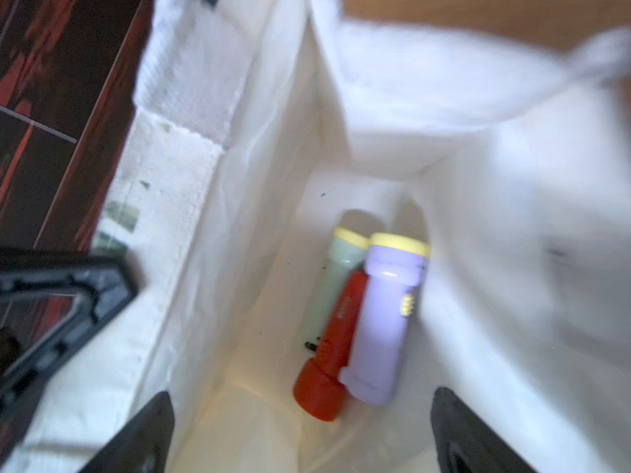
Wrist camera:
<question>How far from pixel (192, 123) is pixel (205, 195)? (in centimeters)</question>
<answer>The distance is about 2.3 cm.</answer>
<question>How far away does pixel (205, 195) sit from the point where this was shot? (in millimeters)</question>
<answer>109 mm, roughly.</answer>
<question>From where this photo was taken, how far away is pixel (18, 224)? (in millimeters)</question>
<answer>Close to 399 mm.</answer>
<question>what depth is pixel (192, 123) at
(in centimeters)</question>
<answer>Roughly 10.0 cm from the viewpoint.</answer>
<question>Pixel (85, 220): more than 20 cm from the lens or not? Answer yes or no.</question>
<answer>Yes</answer>
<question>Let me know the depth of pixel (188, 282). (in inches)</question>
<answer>Its depth is about 4.6 in.</answer>
